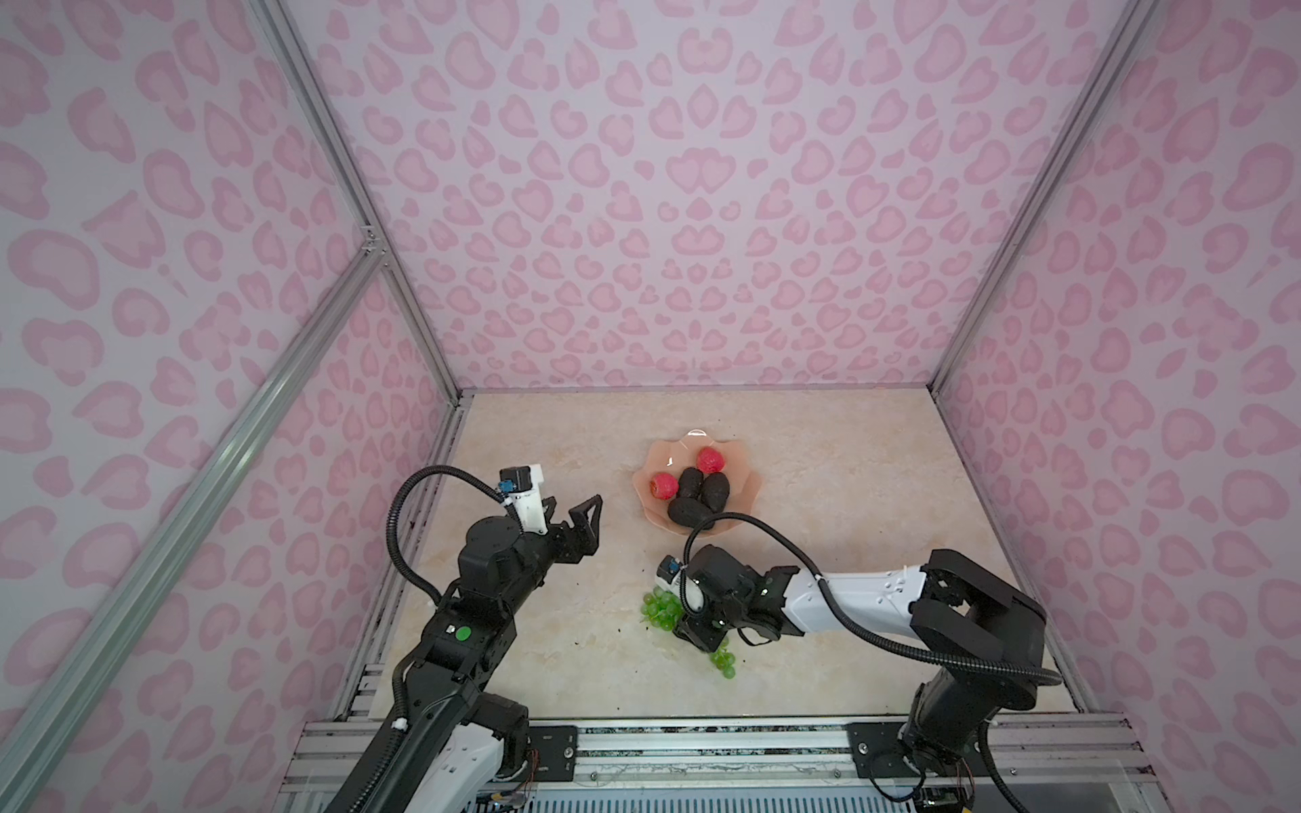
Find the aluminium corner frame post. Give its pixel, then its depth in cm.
(289, 42), 71.6 cm
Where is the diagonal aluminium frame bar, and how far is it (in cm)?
(165, 561), 52.9 cm
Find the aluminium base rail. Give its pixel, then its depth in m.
(550, 765), 0.737 m
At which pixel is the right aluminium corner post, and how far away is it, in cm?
(1124, 40), 72.0 cm
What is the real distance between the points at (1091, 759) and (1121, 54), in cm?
102.1
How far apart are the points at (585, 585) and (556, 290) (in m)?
0.60
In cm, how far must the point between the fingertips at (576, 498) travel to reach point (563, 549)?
10.6
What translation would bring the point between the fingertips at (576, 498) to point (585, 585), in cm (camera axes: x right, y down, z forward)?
-1.3, 17.9, 16.8
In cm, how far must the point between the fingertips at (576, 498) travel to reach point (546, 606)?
26.1
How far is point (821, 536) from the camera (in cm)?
97.9
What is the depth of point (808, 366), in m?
1.23
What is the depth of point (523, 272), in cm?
103.0
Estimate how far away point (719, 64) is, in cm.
77.6
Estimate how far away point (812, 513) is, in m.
1.02
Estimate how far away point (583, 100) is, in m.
0.81
